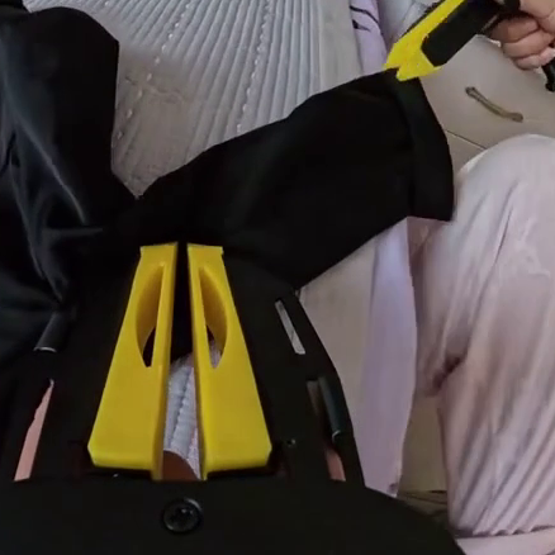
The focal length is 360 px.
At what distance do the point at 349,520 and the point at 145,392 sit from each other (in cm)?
4.8

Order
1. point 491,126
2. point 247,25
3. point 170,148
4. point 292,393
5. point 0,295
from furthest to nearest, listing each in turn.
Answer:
point 491,126 > point 247,25 > point 170,148 > point 0,295 > point 292,393

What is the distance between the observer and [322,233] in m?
0.202

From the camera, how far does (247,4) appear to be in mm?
279

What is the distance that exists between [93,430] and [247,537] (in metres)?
0.037

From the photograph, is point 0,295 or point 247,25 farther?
point 247,25

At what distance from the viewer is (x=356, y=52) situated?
11.95 inches

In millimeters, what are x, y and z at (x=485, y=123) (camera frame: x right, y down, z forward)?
(471, -310, 678)

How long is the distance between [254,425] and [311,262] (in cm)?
13.3

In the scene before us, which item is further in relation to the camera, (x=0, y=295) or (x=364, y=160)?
(x=364, y=160)

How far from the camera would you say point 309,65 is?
26.9 cm

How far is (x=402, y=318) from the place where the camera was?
217 mm

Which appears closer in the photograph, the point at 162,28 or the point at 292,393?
the point at 292,393

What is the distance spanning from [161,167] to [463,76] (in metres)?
0.652

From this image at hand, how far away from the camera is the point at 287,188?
0.635ft

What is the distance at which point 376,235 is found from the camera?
0.721 feet

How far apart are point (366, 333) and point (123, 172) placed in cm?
16.5

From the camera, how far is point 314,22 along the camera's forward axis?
300 mm

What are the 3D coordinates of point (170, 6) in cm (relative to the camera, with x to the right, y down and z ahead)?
(-8.4, -23.9, 24.8)

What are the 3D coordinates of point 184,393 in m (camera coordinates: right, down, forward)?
(-0.041, 0.054, 0.156)

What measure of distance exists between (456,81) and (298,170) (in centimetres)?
60.5

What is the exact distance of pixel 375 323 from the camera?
0.208 m

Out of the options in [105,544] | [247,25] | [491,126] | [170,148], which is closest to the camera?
[105,544]
